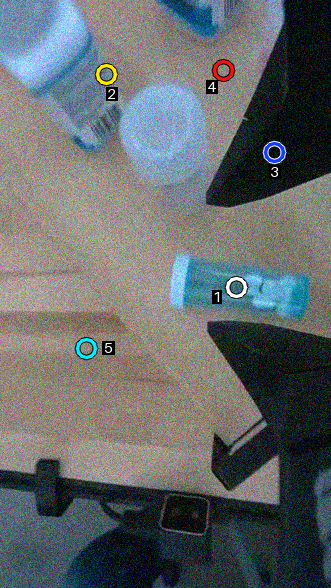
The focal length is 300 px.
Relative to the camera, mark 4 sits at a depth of 0.161 meters.
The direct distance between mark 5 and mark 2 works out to 0.254 meters.
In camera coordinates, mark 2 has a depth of 0.139 meters.
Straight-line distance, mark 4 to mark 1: 0.121 meters.
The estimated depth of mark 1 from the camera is 0.138 meters.
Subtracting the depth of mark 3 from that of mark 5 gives 0.252 meters.
